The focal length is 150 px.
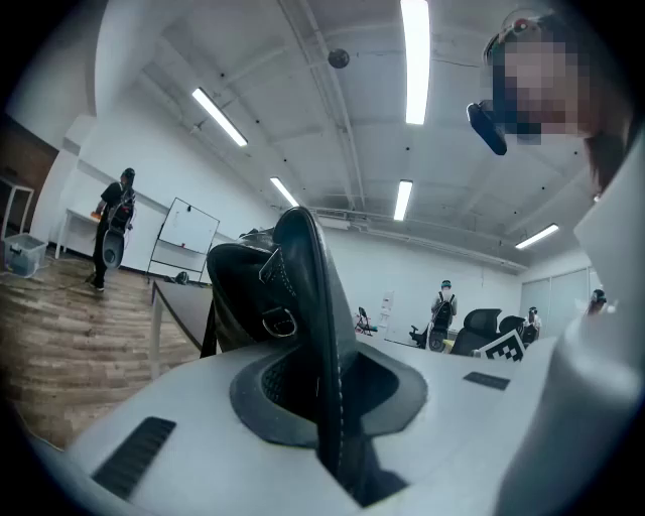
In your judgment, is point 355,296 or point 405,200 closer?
point 405,200

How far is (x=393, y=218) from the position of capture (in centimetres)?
320.1

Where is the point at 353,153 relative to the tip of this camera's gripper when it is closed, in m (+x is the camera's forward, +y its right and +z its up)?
(2.368, 0.544, 1.955)

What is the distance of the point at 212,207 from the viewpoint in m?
3.142

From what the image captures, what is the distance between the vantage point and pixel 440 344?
2.033 metres

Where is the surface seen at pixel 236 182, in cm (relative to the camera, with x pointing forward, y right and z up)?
(357.6, -235.8, 199.9)

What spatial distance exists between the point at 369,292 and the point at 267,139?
4441 mm

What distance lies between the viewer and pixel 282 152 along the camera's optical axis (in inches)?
117.48

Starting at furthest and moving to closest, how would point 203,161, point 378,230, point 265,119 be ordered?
1. point 378,230
2. point 203,161
3. point 265,119

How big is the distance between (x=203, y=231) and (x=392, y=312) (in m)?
5.078

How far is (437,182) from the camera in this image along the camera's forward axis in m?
2.632

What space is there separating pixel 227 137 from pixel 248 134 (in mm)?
535

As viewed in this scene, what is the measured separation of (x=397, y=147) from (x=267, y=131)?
2.504 meters

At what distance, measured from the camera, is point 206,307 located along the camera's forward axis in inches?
25.53

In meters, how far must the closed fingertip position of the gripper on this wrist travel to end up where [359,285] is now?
4.256

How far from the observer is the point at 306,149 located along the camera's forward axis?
2785mm

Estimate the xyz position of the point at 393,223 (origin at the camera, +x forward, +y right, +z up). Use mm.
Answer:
(4159, 2046, 970)

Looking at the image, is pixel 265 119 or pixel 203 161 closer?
pixel 265 119

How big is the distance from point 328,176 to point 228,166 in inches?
101.93

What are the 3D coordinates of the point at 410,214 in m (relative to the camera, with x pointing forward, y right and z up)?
(3.986, 2.532, 1.229)

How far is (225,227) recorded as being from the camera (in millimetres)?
3619

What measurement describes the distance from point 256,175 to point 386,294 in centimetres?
484.9

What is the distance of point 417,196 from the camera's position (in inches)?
127.24

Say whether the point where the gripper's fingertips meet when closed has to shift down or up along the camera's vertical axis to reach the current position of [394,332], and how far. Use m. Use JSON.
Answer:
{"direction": "down", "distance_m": 1.931}

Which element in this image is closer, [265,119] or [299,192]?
[265,119]

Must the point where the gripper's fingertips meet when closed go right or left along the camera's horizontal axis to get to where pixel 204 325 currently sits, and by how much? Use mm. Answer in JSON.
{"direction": "left", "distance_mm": 476}

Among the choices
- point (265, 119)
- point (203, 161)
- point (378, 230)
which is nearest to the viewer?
point (265, 119)
